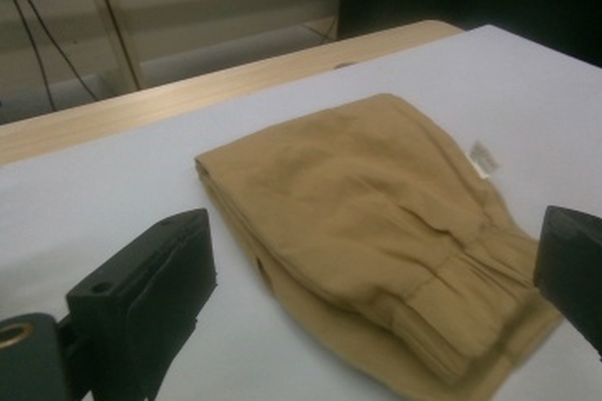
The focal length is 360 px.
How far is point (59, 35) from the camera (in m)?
1.07
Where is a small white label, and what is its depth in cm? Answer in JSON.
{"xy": [482, 152], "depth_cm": 30.9}
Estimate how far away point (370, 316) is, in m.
0.18
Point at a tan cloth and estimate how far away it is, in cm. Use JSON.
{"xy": [390, 251], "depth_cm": 19.5}
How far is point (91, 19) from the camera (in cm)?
110.8
